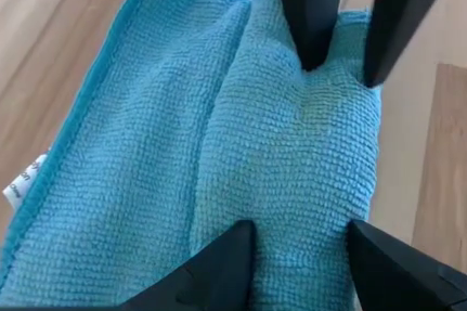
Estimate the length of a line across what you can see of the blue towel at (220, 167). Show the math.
Real size ≈ 11.1 cm
Endpoints: (60, 128), (369, 203)
Size in the image = sqrt((369 - 60)^2 + (203 - 128)^2) = 318 px
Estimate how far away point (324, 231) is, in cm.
10.0
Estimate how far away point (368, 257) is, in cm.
8.7
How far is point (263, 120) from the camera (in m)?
0.12
